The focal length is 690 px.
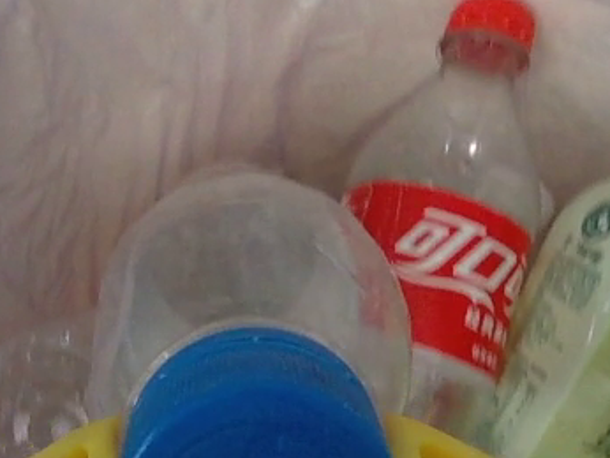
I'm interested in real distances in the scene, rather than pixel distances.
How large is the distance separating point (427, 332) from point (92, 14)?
0.440 ft

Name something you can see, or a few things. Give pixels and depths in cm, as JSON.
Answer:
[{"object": "blue-capped bottle", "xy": [252, 367], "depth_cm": 7.0}]

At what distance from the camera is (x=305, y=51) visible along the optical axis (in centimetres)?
27.6

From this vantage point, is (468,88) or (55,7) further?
(468,88)

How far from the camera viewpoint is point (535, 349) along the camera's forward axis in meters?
0.199

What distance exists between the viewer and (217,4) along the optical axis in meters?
0.234

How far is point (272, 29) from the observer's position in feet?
0.851

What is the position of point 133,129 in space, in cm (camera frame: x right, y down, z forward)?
(-6.1, -3.6, 24.0)

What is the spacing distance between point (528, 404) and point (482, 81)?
0.103 m

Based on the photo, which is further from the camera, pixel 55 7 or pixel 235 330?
pixel 55 7

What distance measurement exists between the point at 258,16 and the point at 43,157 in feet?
0.314

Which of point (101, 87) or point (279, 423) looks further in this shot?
point (101, 87)

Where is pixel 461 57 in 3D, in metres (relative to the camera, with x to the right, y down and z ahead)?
(0.052, -0.058, 0.236)

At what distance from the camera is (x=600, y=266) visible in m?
0.189

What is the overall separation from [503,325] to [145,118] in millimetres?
138

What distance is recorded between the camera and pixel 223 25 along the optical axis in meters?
0.243

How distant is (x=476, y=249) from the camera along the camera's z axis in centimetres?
19.6

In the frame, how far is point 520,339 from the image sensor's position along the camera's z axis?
205 millimetres
